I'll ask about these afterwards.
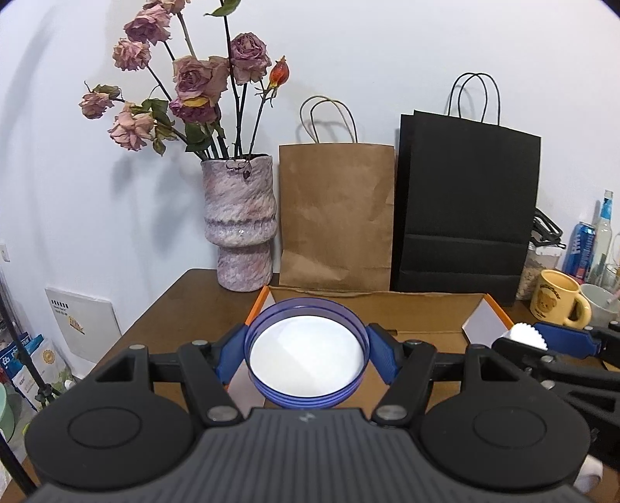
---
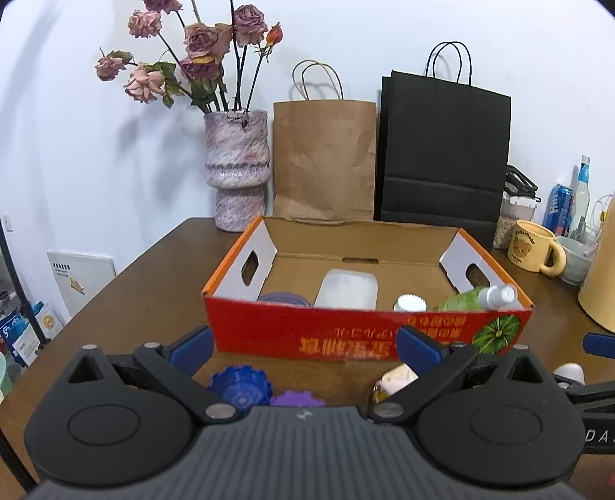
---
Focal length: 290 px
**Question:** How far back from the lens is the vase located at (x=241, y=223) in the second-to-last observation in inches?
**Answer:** 18.4 in

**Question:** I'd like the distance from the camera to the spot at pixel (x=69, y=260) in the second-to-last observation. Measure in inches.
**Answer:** 28.2 in

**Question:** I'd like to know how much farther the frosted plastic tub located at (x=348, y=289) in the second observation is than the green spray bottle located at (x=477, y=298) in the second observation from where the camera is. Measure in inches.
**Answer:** 3.1 in

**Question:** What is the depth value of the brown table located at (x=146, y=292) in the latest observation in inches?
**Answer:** 14.5 in

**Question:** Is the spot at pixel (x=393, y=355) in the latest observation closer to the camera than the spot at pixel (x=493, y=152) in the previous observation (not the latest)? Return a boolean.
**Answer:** true

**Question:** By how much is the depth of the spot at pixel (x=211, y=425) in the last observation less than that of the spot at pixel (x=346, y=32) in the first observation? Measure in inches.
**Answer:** 14.6 in

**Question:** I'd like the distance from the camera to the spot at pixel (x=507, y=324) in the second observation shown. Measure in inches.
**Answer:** 9.1 in

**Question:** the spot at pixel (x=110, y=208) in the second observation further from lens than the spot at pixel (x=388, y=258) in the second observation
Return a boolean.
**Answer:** true

